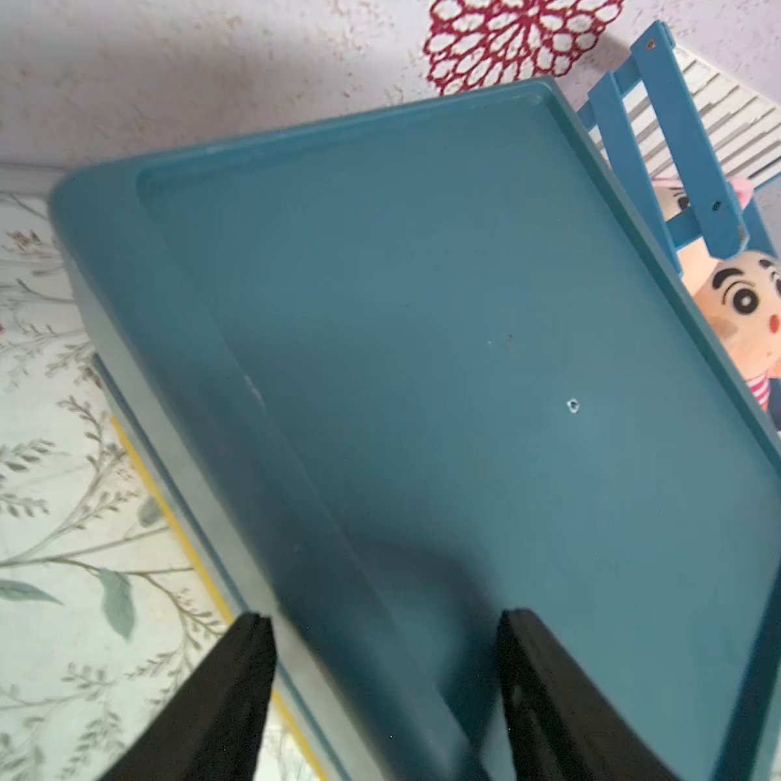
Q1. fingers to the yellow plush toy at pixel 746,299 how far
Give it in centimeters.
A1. 44.0 centimeters.

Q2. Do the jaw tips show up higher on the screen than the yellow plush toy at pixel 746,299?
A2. No.

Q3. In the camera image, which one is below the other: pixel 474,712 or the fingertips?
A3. Pixel 474,712.

